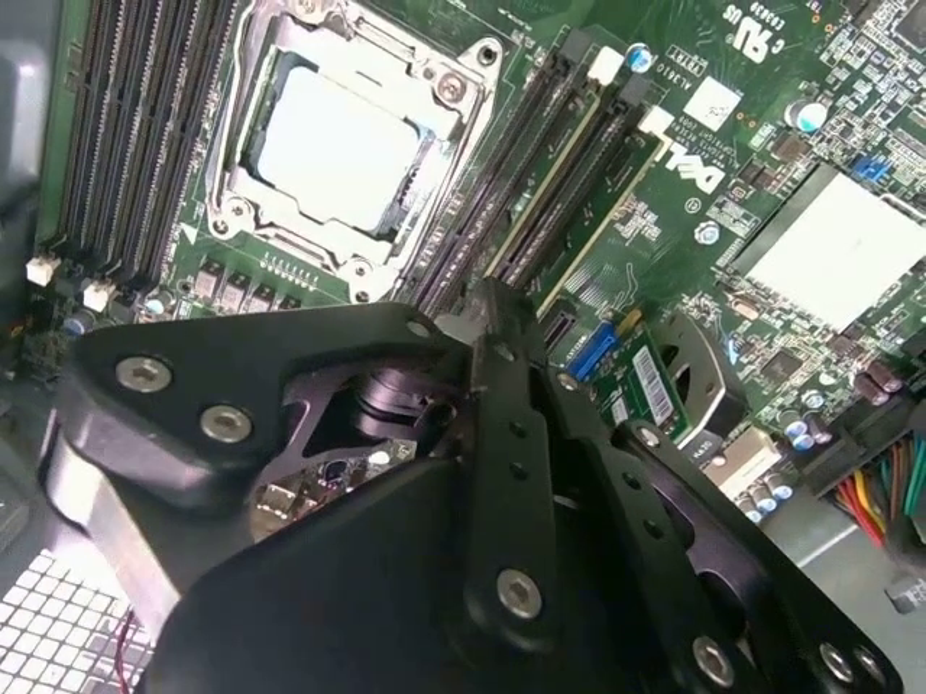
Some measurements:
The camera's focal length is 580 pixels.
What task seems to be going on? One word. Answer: Assembly
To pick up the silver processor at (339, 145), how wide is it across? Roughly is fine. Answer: About 2in.
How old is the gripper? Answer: Can't tell from the photo.
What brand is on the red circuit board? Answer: The board is green; it says Dell.
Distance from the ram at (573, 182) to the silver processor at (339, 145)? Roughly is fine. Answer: Roughly 3in.
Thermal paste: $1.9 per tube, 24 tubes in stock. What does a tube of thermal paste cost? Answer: A tube of thermal paste costs $1.9.
